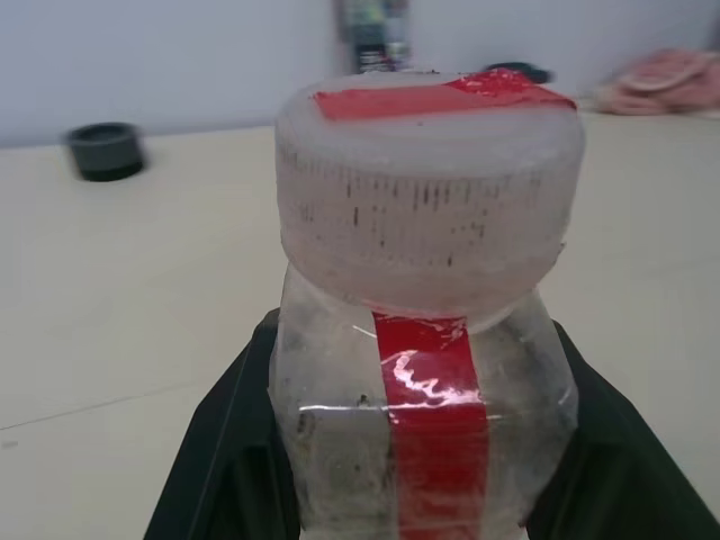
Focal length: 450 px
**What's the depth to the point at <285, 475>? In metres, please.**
0.061 metres

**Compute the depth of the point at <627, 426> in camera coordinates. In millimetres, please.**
62 millimetres

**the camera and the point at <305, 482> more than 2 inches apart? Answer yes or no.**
Yes

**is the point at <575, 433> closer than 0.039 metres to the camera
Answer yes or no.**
No

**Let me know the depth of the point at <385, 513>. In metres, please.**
0.063 metres

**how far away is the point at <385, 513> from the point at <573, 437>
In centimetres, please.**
2.8 centimetres

